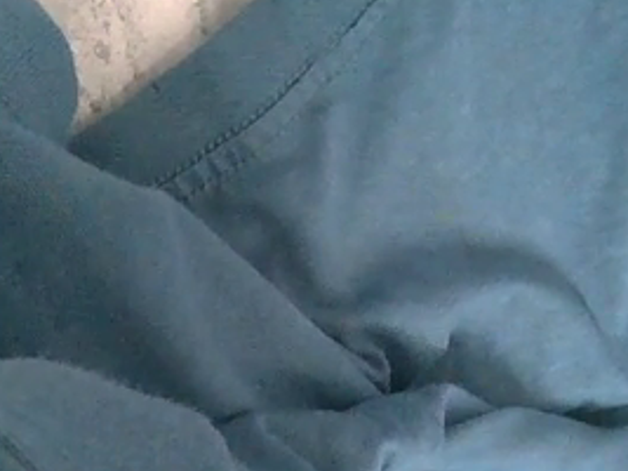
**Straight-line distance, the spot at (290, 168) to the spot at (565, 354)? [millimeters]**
86 mm or so.

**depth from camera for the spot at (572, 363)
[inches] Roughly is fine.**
It's roughly 9 in from the lens.

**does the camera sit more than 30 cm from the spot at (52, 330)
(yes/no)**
No.

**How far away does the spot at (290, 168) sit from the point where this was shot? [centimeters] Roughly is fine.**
Around 20 cm.

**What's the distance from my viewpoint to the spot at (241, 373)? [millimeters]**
The spot at (241, 373) sits about 182 mm away.

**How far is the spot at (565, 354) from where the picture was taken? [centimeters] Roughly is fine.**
It's about 23 cm away.

